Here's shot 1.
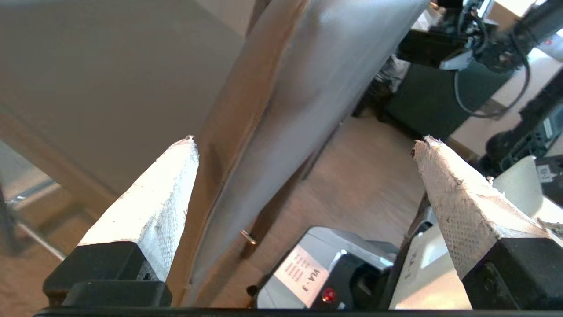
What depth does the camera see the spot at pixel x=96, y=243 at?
8.0 centimeters.
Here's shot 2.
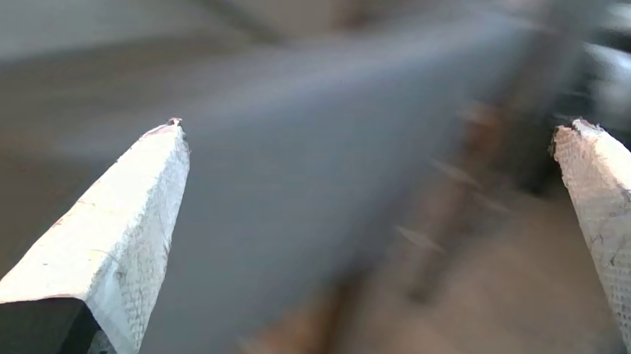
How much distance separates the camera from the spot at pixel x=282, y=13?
180.7 centimeters.
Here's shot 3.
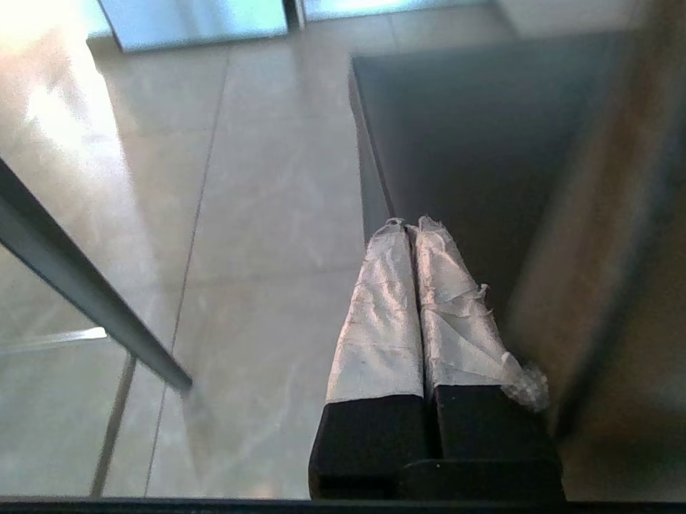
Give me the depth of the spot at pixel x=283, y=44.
177.3 centimeters.
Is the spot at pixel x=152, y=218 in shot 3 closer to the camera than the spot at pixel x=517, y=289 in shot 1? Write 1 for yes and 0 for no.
0
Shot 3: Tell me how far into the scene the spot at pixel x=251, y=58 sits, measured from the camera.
171.9 centimeters.
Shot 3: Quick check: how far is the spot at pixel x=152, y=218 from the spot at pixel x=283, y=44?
94.6 centimeters.
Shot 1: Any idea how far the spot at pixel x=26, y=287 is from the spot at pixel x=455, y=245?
88.4 centimeters.
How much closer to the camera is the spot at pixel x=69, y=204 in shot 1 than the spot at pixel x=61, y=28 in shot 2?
94.1 centimeters.
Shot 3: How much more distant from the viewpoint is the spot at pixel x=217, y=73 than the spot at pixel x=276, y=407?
83.8 centimeters.
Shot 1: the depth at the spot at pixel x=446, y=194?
11.0 centimeters.
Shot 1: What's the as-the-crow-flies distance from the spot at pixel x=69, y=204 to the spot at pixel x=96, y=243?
91.8 centimeters.
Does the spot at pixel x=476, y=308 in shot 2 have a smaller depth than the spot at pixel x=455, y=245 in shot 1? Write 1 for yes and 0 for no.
0
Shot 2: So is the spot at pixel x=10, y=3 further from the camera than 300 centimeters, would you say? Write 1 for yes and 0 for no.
0
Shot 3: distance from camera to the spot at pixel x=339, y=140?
135.4 centimeters.
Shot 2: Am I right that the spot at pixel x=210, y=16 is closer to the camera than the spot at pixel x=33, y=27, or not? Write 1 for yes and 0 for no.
0
